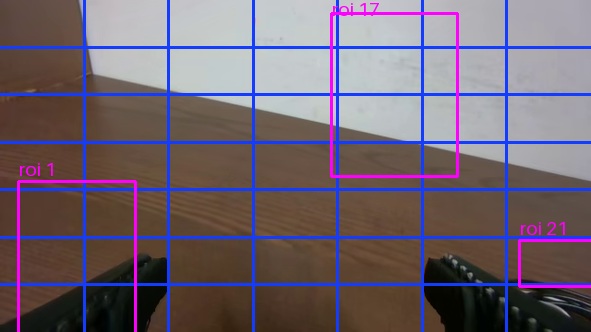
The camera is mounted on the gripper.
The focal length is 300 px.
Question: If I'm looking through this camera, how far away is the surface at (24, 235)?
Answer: 0.280m

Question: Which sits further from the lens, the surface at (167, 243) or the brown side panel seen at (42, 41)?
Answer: The brown side panel seen at (42, 41)

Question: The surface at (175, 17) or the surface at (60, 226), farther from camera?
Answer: The surface at (175, 17)

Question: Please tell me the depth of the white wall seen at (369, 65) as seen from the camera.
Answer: 0.548m

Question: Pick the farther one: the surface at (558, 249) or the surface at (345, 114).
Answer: The surface at (345, 114)

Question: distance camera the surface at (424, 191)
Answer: 0.459m

